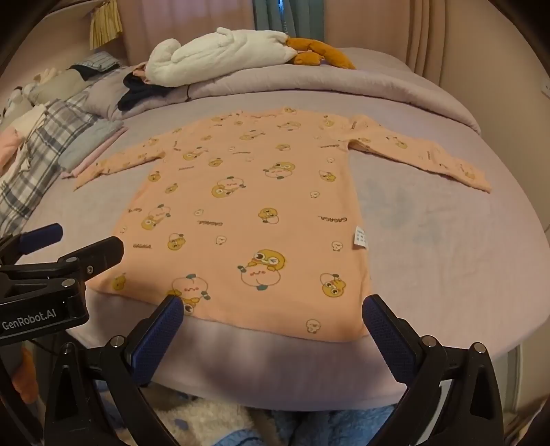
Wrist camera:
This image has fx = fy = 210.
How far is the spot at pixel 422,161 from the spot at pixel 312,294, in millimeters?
344 millimeters
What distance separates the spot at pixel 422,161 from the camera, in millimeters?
322 millimeters
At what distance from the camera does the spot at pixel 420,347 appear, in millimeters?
61 millimeters
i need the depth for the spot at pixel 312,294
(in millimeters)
203 millimeters
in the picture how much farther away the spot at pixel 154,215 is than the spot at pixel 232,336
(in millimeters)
99 millimeters
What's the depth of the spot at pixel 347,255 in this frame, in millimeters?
226 millimeters
